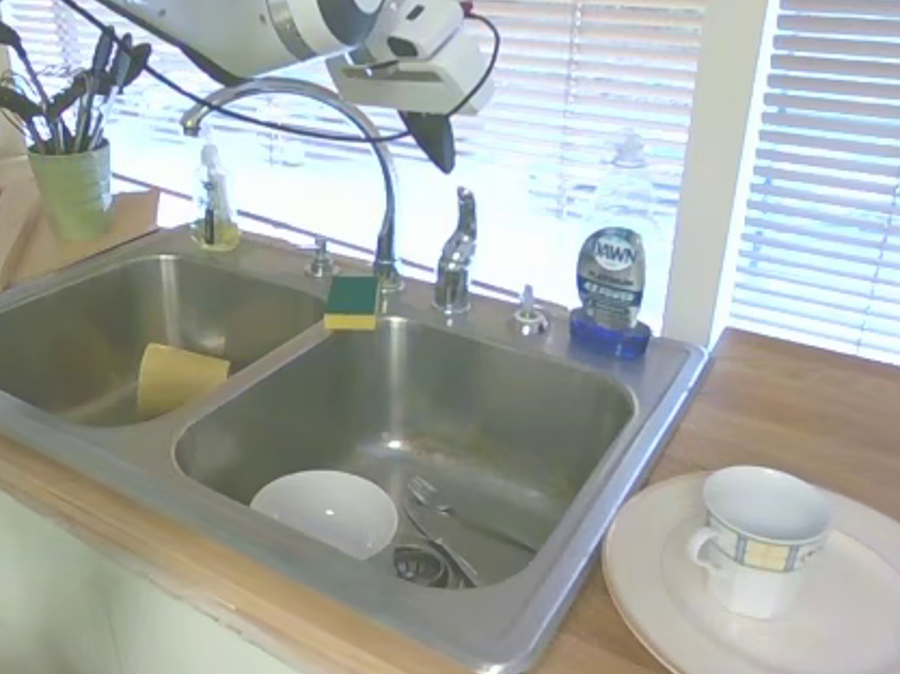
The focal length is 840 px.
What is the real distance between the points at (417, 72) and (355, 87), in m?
0.109
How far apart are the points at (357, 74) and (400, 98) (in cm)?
5.9
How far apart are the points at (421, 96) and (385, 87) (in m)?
0.050
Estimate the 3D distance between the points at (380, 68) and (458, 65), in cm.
8.6
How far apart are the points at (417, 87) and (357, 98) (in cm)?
10.8
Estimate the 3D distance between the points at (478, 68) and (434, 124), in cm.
10.2
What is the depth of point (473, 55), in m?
0.788
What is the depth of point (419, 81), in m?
0.829
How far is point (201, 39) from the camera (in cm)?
72.2
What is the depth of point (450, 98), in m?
0.813
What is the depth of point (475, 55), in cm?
79.0
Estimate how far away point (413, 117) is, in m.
0.895
